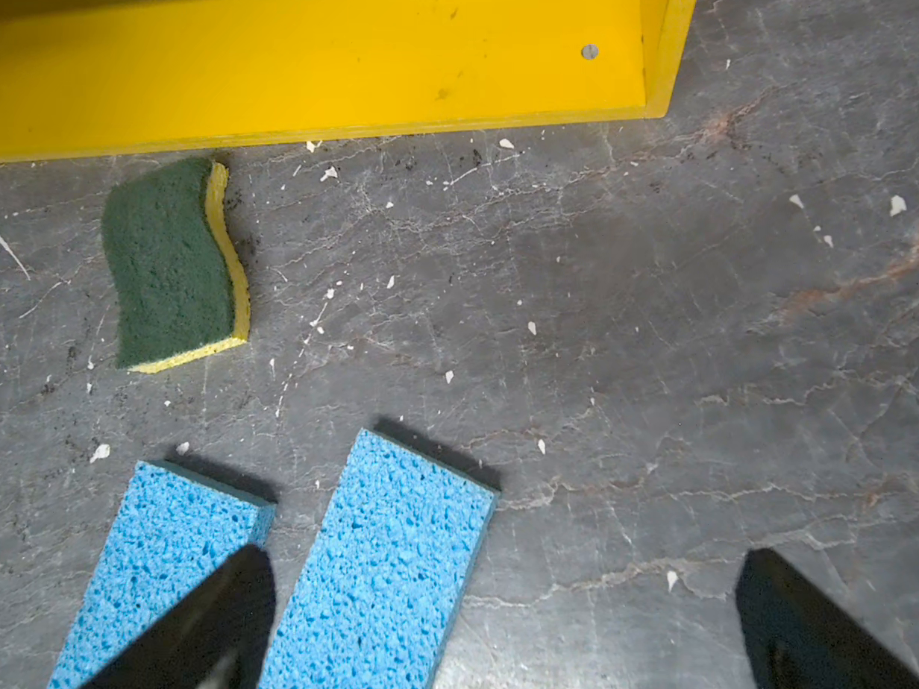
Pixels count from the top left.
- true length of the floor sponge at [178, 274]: 115 mm
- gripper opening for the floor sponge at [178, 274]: 74 mm
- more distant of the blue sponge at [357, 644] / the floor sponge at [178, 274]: The floor sponge
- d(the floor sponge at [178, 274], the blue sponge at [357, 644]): 205 mm
